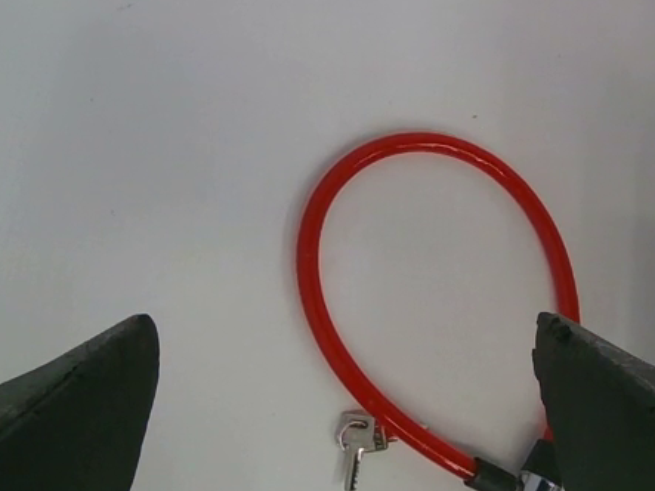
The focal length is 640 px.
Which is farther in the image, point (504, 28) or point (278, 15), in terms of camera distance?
point (504, 28)

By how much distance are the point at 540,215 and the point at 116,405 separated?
330 mm

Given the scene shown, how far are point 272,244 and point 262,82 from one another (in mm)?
102

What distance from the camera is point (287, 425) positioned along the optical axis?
34.4 cm

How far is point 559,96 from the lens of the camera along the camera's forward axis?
0.43 m

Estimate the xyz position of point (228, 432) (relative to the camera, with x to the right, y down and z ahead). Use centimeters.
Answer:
(-5.2, 9.9, 33.8)

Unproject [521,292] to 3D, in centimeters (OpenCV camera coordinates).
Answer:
(12.0, 2.9, 38.9)

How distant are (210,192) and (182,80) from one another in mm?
71

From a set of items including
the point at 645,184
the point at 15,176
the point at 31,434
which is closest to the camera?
the point at 31,434

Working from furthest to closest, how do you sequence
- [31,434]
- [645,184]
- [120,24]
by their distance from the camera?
[645,184]
[120,24]
[31,434]

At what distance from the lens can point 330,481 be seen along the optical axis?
0.34 meters

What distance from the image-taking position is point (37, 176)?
0.35 metres

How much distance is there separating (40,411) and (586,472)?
0.09 meters

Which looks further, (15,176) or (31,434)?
(15,176)

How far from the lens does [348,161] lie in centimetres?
37.7

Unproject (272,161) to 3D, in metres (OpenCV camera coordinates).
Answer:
(-0.032, -0.049, 0.379)

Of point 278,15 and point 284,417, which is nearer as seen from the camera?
point 284,417

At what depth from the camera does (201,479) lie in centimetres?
33.0

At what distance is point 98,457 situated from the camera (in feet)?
0.38

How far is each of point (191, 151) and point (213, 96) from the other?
0.04 m

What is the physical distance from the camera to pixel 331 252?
1.222 ft

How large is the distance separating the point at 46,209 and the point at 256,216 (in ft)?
0.37

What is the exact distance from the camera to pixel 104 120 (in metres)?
0.36
